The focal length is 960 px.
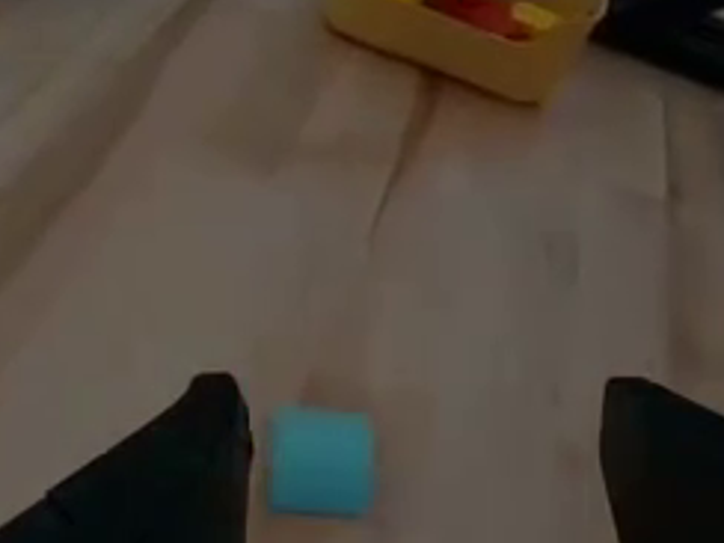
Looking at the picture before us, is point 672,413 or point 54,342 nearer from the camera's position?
point 672,413

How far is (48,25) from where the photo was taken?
461 mm

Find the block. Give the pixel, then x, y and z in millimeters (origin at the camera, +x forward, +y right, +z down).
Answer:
[321,464], at (292, -12, 58)

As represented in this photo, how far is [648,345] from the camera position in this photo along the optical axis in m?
0.40

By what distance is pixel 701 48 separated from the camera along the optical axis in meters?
0.62

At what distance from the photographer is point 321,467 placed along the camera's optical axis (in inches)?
11.48

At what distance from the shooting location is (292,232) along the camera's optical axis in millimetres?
394

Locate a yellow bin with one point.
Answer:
(464,1)

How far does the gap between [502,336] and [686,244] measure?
143mm

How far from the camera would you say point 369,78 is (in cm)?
50.9

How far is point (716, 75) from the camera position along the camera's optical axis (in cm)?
62.1

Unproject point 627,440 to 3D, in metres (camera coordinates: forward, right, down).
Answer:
(0.100, 0.027, 0.017)

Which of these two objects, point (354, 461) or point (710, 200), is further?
point (710, 200)

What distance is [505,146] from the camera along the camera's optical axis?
1.620 ft

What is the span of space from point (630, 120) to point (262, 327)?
0.30 meters

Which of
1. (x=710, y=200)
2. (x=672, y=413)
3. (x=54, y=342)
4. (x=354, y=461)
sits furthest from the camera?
(x=710, y=200)

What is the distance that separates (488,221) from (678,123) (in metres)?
0.20

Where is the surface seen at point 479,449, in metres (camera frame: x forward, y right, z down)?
(0.333, 0.040, 0.061)

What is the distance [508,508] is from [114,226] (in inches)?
7.05
